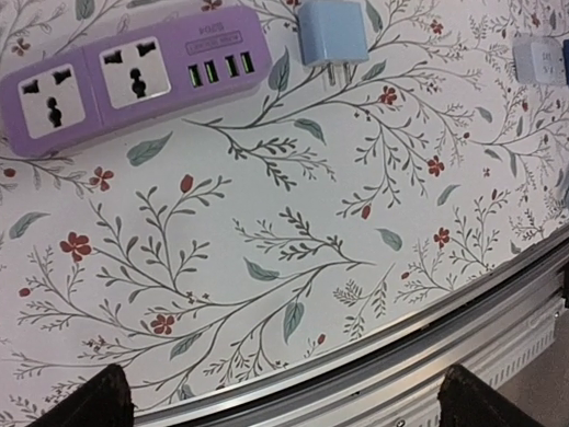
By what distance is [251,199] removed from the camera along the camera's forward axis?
0.806ft

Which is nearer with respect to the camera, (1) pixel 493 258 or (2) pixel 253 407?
(2) pixel 253 407

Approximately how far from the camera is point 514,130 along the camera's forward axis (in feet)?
1.079

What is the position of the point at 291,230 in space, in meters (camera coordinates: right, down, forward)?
(0.005, 0.012, 0.259)

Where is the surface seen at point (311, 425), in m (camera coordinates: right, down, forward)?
(0.024, 0.186, 0.292)

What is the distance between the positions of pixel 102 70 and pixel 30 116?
48 millimetres

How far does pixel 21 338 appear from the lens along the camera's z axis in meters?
0.203

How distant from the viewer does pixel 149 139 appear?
8.58 inches

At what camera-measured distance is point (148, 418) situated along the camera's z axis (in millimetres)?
253

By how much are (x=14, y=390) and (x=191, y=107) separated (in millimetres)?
241

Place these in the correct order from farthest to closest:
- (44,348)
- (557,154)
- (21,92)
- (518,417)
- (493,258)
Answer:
(557,154)
(493,258)
(44,348)
(21,92)
(518,417)

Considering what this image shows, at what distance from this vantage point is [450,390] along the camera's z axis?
0.089 metres

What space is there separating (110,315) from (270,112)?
0.567 ft

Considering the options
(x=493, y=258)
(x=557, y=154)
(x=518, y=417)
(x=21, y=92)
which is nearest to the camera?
(x=518, y=417)

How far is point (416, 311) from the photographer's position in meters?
0.311

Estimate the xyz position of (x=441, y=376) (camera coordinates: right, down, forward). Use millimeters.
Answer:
(161, 169, 339)

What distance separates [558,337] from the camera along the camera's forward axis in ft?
1.401

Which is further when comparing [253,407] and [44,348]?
[253,407]

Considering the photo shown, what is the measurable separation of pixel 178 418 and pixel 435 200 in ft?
0.917

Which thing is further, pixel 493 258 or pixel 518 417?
pixel 493 258

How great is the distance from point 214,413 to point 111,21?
302mm

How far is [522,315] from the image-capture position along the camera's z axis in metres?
0.377

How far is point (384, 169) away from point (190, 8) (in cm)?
18.2
